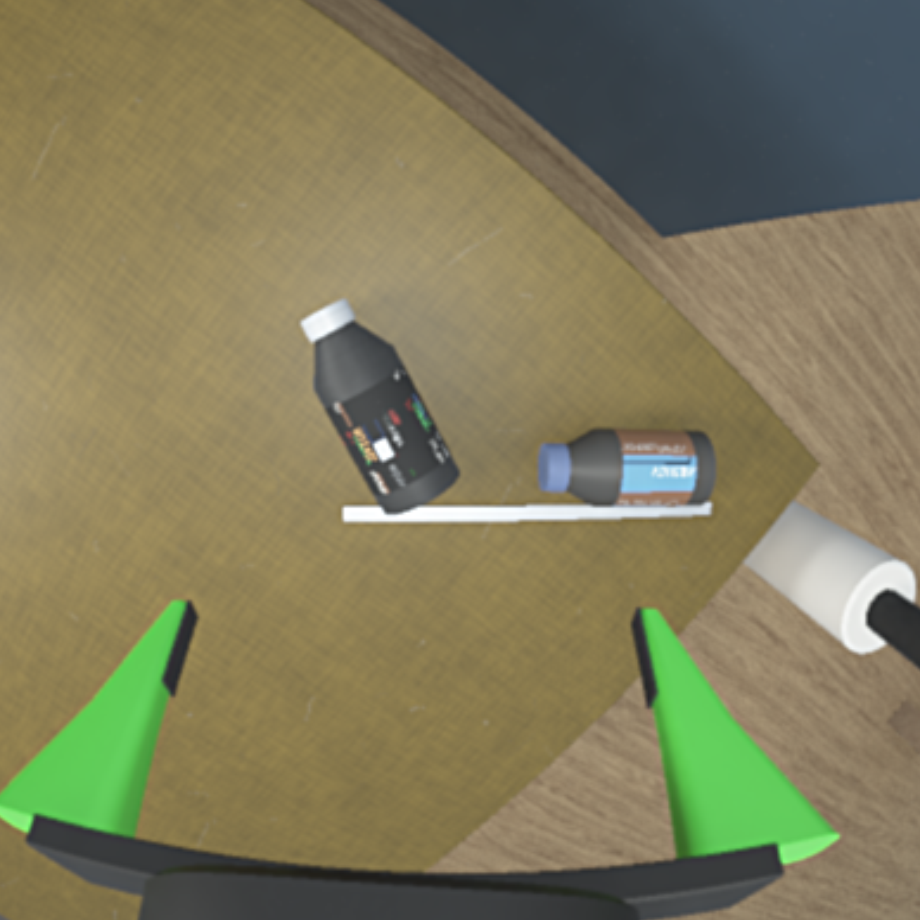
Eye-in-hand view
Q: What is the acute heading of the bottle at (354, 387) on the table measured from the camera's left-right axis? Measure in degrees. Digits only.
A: 63
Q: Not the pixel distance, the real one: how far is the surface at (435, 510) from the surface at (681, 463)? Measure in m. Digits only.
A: 0.162
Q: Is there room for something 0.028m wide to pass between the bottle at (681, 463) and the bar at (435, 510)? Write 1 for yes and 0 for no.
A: 0
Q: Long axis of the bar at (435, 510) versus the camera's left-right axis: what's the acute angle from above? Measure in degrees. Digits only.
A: 2
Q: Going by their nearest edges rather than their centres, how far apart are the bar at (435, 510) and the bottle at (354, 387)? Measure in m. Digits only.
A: 0.010
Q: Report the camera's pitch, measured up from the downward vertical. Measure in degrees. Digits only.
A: 16
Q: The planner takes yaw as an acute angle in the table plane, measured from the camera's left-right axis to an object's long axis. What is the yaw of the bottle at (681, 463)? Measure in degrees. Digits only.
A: 2
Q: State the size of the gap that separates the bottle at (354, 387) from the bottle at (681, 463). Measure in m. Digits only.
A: 0.052
